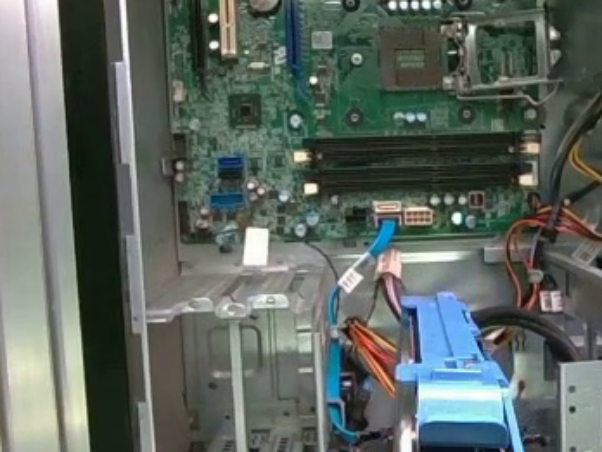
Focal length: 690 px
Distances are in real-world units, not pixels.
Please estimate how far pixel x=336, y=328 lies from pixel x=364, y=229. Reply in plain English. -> About 7.8cm.
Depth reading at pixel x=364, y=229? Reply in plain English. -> Pixel x=364, y=229 sits about 45.5cm away.
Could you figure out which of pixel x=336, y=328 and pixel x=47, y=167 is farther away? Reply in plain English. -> Pixel x=47, y=167, by depth.
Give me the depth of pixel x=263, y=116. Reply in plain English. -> About 45.6cm from the camera.
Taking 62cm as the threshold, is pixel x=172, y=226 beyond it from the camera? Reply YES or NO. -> NO
